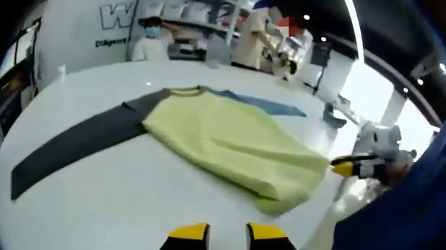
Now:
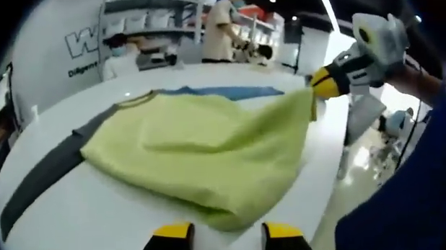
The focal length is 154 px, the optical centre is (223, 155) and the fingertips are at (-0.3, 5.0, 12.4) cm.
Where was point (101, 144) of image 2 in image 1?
[163, 122]
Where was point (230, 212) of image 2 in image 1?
[276, 199]
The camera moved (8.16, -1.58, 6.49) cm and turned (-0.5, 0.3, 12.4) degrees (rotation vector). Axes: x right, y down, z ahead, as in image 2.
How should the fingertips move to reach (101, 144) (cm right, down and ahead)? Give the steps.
Same point in image 1: (163, 122)
Lens distortion: too large to triangulate
Depth by eye ≈ 18.7 cm
Right of the camera ≈ -19.4 cm
Down from the camera ≈ -1.8 cm
Offset = (right, down, depth) - fingertips = (-19.4, -1.8, 18.7) - (-0.3, 5.0, 12.4) = (-19.1, -6.8, 6.3) cm
Between the fingers? no
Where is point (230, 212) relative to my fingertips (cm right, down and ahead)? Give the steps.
Same point in image 1: (276, 199)
Lens distortion: too large to triangulate
Depth by eye ≈ 13.0 cm
Right of the camera ≈ 0.7 cm
Down from the camera ≈ 5.0 cm
Offset = (right, down, depth) - fingertips = (0.7, 5.0, 13.0) - (-0.3, 5.0, 12.4) = (1.0, 0.0, 0.6) cm
Between the fingers? maybe
